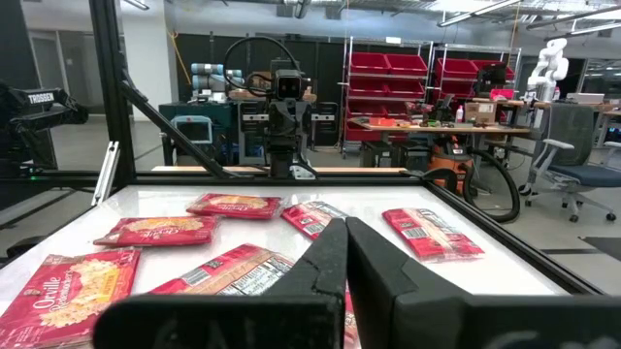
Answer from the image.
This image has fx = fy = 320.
For the spot at pixel (473,144) and the spot at pixel (9,220), how much farther from the camera is the first? (in meters) Round it. Leave out the unit. 1.0
How much farther from the viewer is the spot at pixel (158,100) than the spot at pixel (181,171)? (in meters) Round it. Leave out the unit. 3.9
The spot at pixel (365,250) vs the spot at pixel (435,296): is the first one nearer the camera? Yes or no? No
distance camera the spot at pixel (614,216)
(in meters) Round it. Leave out the unit. 2.7
What is the distance between the spot at pixel (181,171) and the spot at pixel (365,250), measured point to point? (in meters) Round it. Leave out the unit. 0.8
